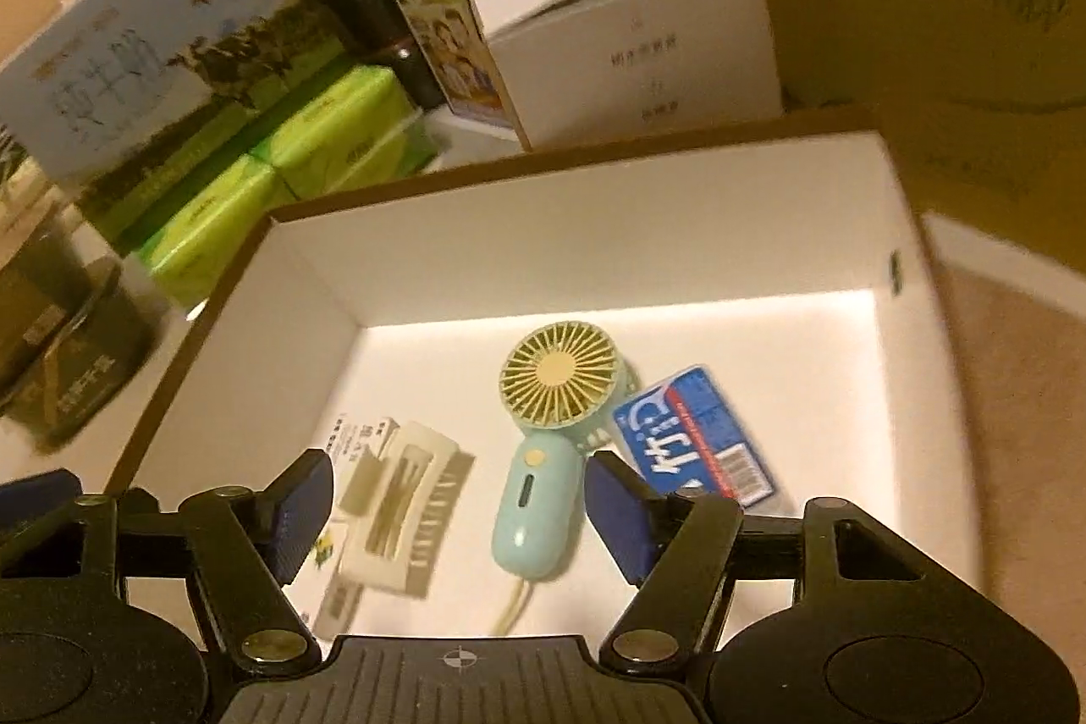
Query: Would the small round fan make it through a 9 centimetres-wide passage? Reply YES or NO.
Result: YES
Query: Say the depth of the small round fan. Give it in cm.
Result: 30.1
